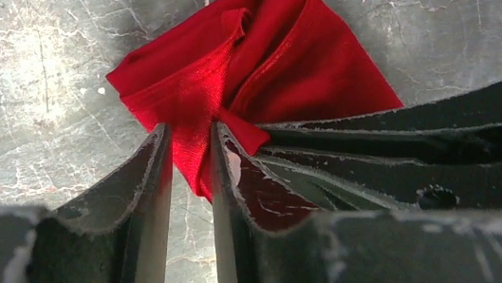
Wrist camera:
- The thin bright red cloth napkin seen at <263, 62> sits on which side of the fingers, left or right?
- right
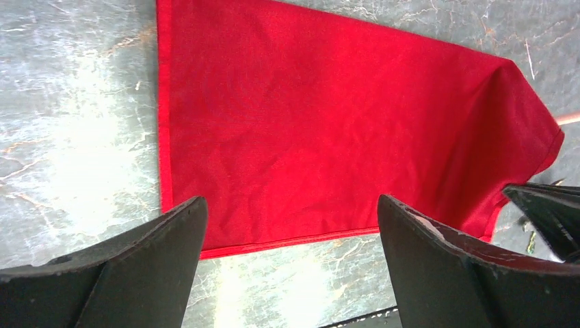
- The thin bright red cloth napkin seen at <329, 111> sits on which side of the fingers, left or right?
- right
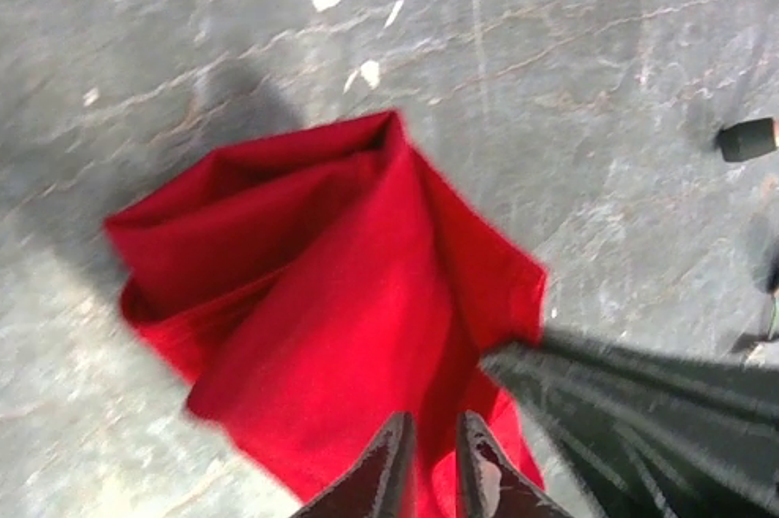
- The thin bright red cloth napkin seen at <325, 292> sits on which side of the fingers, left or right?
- left
